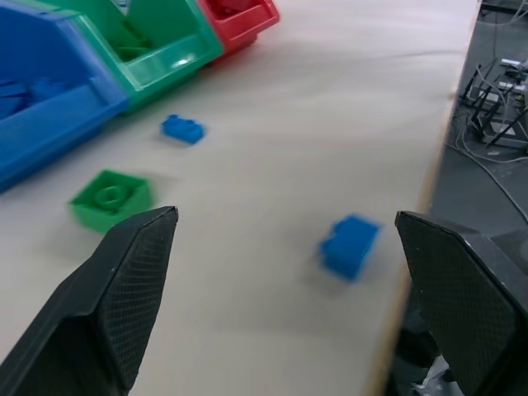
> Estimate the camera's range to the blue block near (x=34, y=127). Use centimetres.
Around 19.1 cm.
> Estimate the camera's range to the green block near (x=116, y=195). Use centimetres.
Around 18.0 cm.
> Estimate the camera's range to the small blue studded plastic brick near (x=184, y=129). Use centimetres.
Around 24.4 cm.
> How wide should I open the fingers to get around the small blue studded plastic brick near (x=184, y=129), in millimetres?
roughly 16 mm
